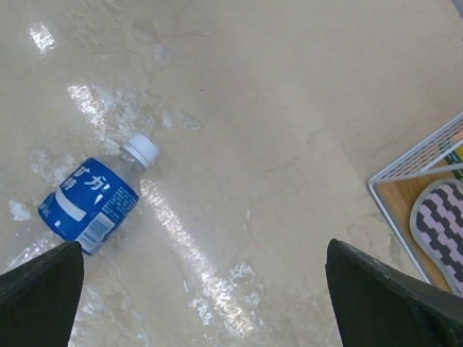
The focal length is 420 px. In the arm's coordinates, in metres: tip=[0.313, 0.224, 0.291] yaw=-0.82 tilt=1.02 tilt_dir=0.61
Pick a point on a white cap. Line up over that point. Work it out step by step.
White cap: pixel (139, 145)
Going straight down, the gripper lands at: (146, 251)
Offset right in the image ≈ -0.011 m
Offset up in the image ≈ 0.095 m
Image right, in the arm's axes = (cos(yaw), sin(yaw)) = (cos(-0.82), sin(-0.82)) = (0.682, -0.731)
Image up, in the arm's axes = (-sin(yaw), cos(yaw)) = (0.731, 0.682)
Move = offset right × image right + offset up × image up = -0.011 × (0.682, -0.731) + 0.095 × (0.731, 0.682) = (0.062, 0.073) m
New position = tip + move = (0.313, 0.224) + (0.062, 0.073) = (0.375, 0.297) m
Length of the move = √(0.062² + 0.073²) = 0.096 m
Lined up before moving (within 0.02 m)? 0.096 ≥ 0.02, so no
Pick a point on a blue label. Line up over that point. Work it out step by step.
Blue label: pixel (91, 203)
Going straight down, the gripper lands at: (146, 251)
Offset right in the image ≈ -0.051 m
Offset up in the image ≈ 0.039 m
Image right, in the arm's axes = (cos(yaw), sin(yaw)) = (cos(-0.82), sin(-0.82)) = (0.682, -0.731)
Image up, in the arm's axes = (-sin(yaw), cos(yaw)) = (0.731, 0.682)
Move = offset right × image right + offset up × image up = -0.051 × (0.682, -0.731) + 0.039 × (0.731, 0.682) = (-0.006, 0.064) m
New position = tip + move = (0.313, 0.224) + (-0.006, 0.064) = (0.307, 0.288) m
Length of the move = √((-0.006)² + 0.064²) = 0.064 m
Lined up before moving (within 0.02 m)? 0.064 ≥ 0.02, so no
